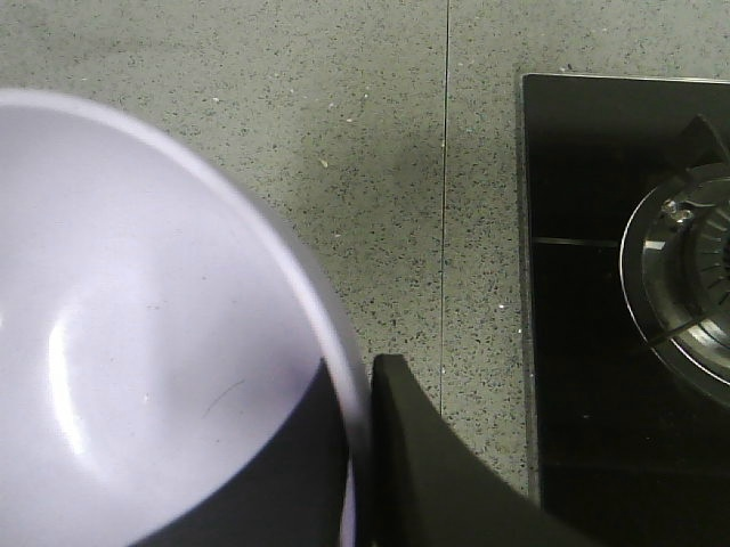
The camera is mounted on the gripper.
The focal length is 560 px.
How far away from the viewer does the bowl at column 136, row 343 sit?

About 14.5 centimeters

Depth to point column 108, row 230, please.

About 14.1 centimeters

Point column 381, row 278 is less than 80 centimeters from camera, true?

Yes

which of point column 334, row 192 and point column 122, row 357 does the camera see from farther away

Point column 334, row 192

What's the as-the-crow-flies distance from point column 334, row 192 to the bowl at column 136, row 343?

About 27.3 centimeters

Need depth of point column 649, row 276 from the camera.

About 37.7 centimeters

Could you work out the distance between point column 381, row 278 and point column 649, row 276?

About 17.7 centimeters

